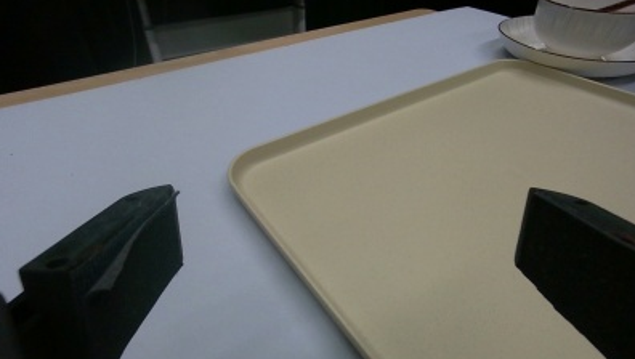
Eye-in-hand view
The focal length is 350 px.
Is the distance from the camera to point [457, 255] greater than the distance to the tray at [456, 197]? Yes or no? no
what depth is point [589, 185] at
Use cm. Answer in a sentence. The depth of point [589, 185] is 25.8 centimetres.
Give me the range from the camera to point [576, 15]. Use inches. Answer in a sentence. The distance from the camera to point [576, 15] is 14.4 inches.
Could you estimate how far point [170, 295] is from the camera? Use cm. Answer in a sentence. The camera is separated from point [170, 295] by 18.7 centimetres.
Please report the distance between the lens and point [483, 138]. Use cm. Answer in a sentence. The z-distance from the camera to point [483, 138] is 30.5 centimetres.
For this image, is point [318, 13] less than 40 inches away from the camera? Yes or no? no
